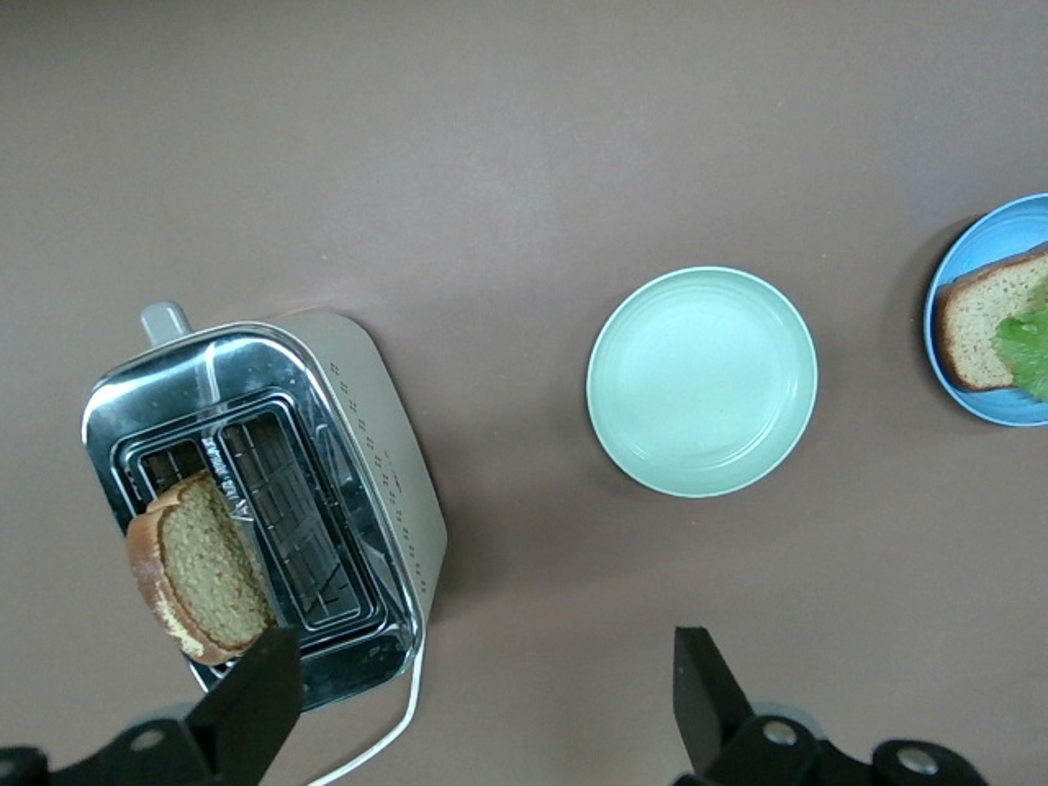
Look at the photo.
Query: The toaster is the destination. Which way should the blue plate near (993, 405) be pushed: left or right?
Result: Left
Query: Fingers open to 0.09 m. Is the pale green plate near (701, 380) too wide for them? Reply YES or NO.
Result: YES
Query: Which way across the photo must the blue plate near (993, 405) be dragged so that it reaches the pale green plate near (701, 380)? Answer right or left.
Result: Left
